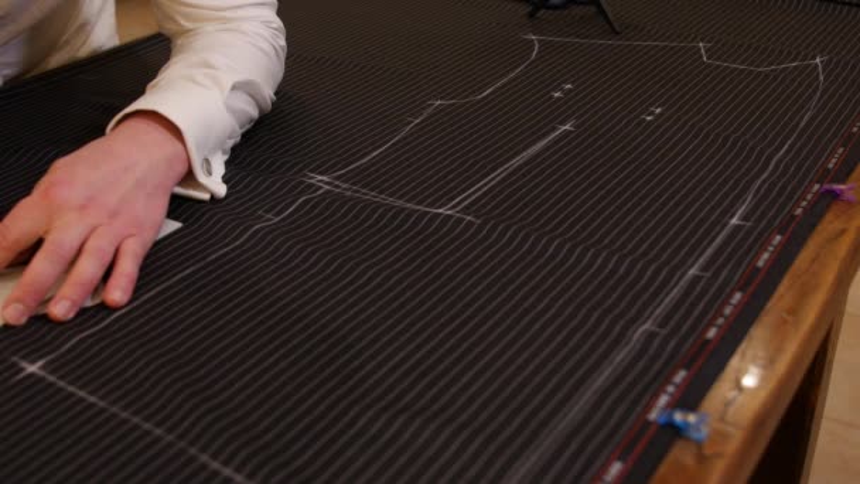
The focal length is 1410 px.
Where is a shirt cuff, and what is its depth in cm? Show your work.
Location: (194, 133)
Edge pixels: (163, 85), (225, 194)
Span in the image = √((225 − 163)² + (194 − 85)²) = 125 px
Real span ≈ 10.5 cm
Depth = focal length × real span / span in the image = 1410 × 10.5 / 125 = 118.4 cm
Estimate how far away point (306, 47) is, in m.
1.524
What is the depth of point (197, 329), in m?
0.993
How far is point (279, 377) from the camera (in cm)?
94.5
